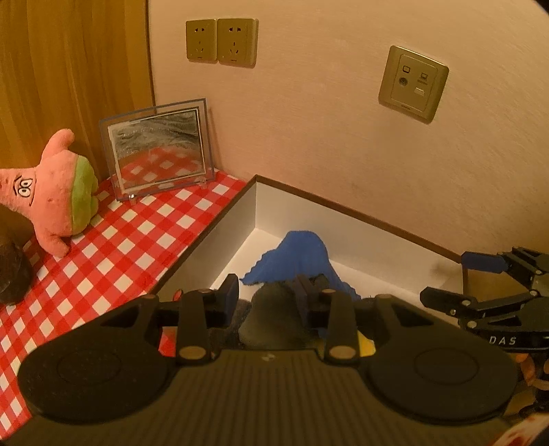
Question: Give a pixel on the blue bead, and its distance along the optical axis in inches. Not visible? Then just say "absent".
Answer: absent

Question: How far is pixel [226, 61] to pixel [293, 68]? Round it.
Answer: 5 in

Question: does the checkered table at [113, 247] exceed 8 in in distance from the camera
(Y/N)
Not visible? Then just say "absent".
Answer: Y

